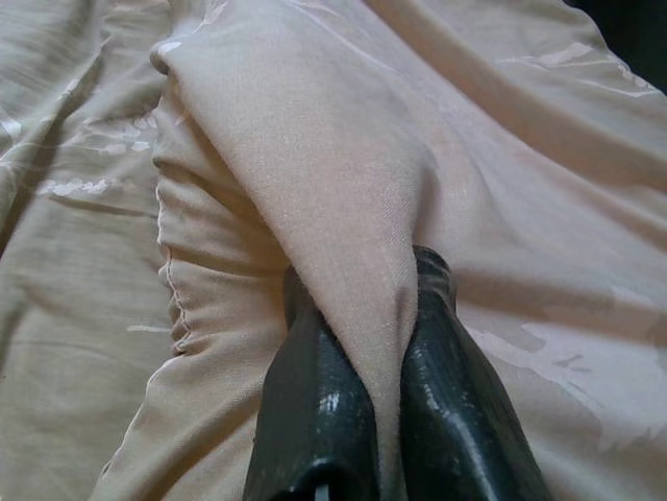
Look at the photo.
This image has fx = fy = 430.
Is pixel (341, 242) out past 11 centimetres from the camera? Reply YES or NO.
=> NO.
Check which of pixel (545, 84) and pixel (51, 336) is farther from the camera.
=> Pixel (545, 84).
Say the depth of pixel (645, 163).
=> About 25.8 centimetres.
